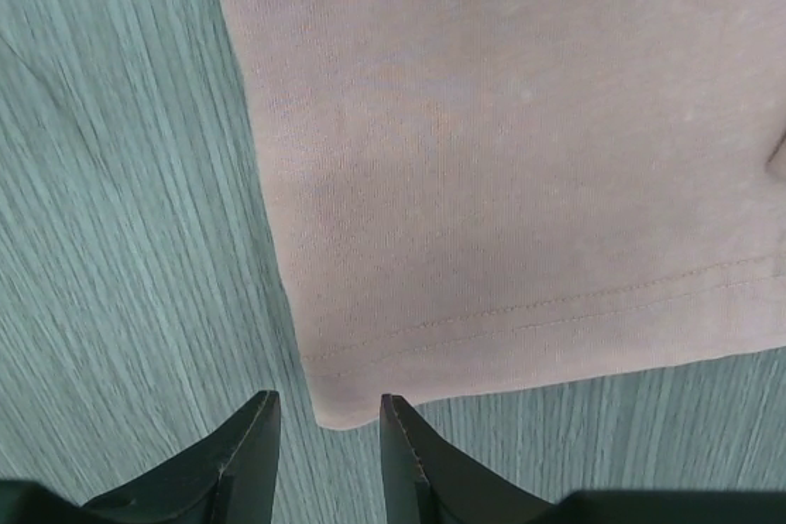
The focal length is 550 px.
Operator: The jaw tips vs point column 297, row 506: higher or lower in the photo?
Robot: The jaw tips are higher in the photo.
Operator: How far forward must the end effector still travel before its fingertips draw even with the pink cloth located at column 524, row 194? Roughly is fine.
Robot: Approx. 0.04 metres.
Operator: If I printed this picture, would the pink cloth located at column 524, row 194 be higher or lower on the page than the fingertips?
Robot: In the picture, the pink cloth located at column 524, row 194 appears higher than the fingertips.
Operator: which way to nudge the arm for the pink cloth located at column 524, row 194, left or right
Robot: My answer: right.
